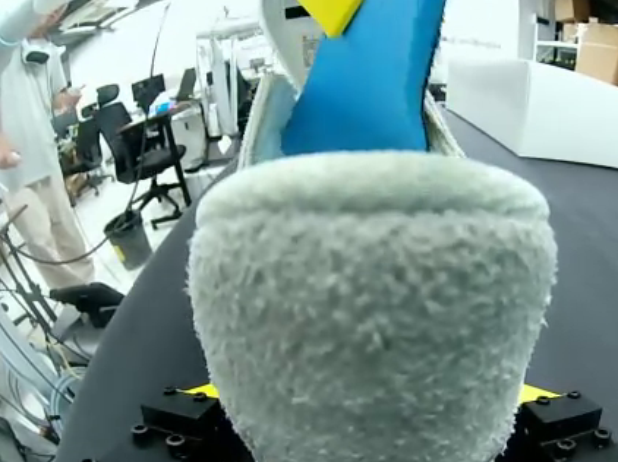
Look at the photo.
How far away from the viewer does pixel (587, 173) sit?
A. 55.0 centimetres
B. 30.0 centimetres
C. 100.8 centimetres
B
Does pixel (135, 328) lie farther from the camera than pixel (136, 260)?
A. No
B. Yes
A
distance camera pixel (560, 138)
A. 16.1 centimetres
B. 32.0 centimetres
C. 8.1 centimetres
B
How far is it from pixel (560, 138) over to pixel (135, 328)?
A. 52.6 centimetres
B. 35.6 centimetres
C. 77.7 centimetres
A
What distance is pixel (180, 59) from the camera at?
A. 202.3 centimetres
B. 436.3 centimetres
B
